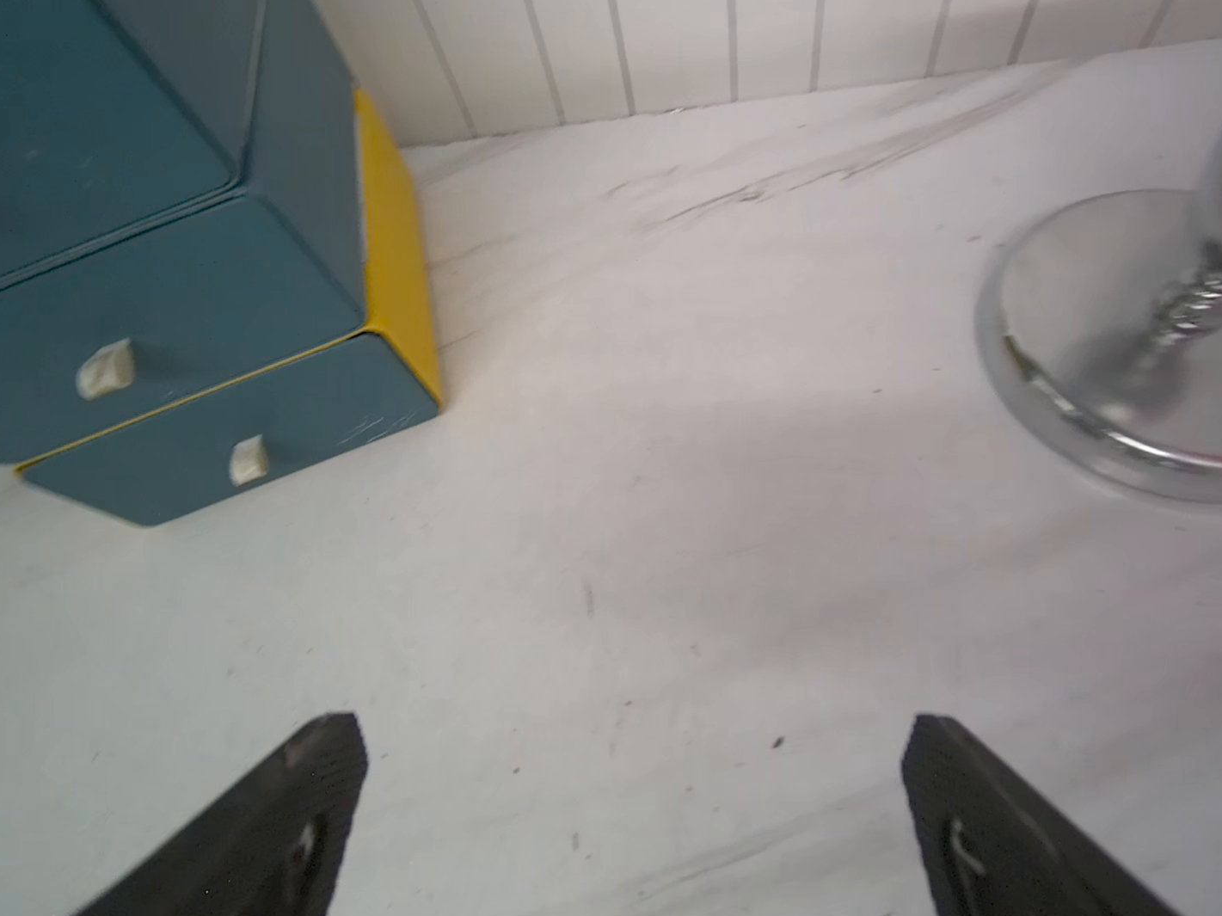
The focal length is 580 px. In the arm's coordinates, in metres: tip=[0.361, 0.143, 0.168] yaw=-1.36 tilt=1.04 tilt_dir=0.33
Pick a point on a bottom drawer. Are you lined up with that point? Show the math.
Bottom drawer: at (348, 394)
Where the gripper would land if lowered straight down: (712, 785)
Gap right in the picture ≈ -0.170 m
Gap up in the picture ≈ 0.155 m
Picture right, in the arm's axes = (cos(yaw), sin(yaw)) = (cos(-1.36), sin(-1.36)) = (0.209, -0.978)
Picture up, in the arm's axes = (-sin(yaw), cos(yaw)) = (0.978, 0.209)
Move = gap right × picture right + gap up × picture up = -0.170 × (0.209, -0.978) + 0.155 × (0.978, 0.209) = (0.116, 0.199) m
Target = tip + move = (0.361, 0.143) + (0.116, 0.199) = (0.477, 0.342) m
Distance to move = √(0.116² + 0.199²) = 0.230 m
Lined up (within 0.02 m)? 0.230 ≥ 0.02, so no
